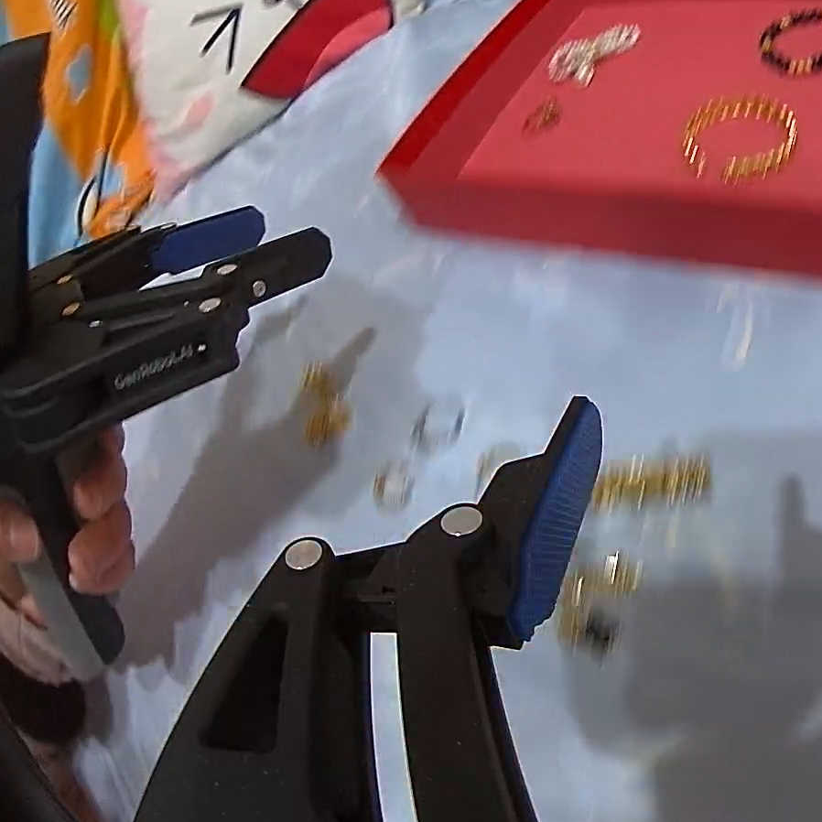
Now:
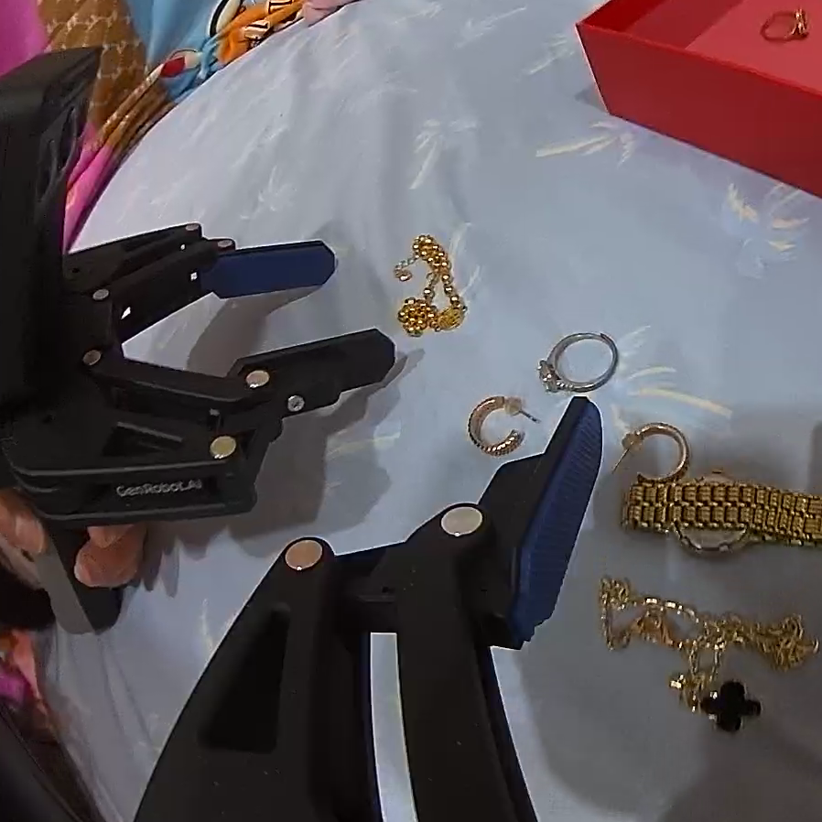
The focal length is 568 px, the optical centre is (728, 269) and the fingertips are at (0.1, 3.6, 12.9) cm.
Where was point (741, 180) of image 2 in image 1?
[524, 260]
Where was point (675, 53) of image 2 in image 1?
[451, 181]
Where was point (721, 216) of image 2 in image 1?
[512, 294]
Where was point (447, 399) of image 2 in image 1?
[353, 483]
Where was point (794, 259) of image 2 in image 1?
[571, 311]
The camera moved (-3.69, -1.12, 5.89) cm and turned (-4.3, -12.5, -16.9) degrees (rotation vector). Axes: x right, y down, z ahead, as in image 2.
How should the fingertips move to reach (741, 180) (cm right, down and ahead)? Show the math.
In image 1: (524, 260)
Lens distortion: too large to triangulate
Depth by eye ≈ 21.0 cm
Right of the camera = (x − centre x) × depth / focal length = (741 − 728) × 21.0 / 568 = 0.5 cm
Down from the camera = (y − centre y) × depth / focal length = (180 − 269) × 21.0 / 568 = -3.3 cm
Offset = (right, down, depth) − fingertips = (0.5, -3.3, 21.0) − (0.1, 3.6, 12.9) = (0.4, -6.9, 8.1) cm
Is that point where the fingertips would close? no
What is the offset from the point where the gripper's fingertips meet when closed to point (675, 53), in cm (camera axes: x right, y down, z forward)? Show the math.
In image 1: (451, 181)
Lens distortion: too large to triangulate
Depth by eye ≈ 18.8 cm
Right of the camera ≈ -1.9 cm
Down from the camera ≈ -7.6 cm
Offset = (right, down, depth) − fingertips = (-1.9, -7.6, 18.8) − (0.1, 3.6, 12.9) = (-2.0, -11.2, 5.9) cm
Is that point where the fingertips would close? no
